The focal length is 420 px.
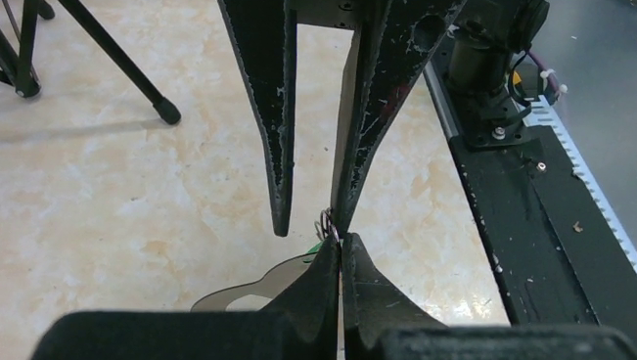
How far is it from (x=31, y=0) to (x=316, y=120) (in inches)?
10.34

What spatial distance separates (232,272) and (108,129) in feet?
0.701

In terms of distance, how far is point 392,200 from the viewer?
38.7 cm

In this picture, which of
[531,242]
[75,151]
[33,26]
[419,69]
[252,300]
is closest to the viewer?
[419,69]

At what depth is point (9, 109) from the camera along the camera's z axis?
0.458 m

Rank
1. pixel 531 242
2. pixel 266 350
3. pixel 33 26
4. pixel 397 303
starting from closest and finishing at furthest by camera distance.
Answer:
pixel 266 350, pixel 397 303, pixel 531 242, pixel 33 26

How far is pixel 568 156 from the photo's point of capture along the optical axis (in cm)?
41.5

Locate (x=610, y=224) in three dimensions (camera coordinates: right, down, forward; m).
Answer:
(0.264, 0.040, 0.364)

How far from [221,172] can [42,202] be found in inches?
6.15

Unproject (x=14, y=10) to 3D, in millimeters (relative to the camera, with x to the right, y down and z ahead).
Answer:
(-394, -220, 571)

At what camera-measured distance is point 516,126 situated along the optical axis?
0.434m

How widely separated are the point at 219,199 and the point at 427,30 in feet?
1.024

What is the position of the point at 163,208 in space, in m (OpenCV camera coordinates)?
(-0.136, 0.026, 0.381)

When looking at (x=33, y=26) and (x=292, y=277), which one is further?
(x=33, y=26)

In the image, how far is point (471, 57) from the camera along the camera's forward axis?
427 mm

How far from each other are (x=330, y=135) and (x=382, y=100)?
32.2 centimetres

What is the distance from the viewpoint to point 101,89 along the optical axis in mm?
477

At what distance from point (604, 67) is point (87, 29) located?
1.865 feet

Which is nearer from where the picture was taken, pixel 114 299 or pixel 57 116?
pixel 114 299

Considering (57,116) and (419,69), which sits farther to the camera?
(57,116)

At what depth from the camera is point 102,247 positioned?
1.171 ft

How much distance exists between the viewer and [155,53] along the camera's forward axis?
1.697 ft

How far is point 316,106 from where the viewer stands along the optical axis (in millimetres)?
464
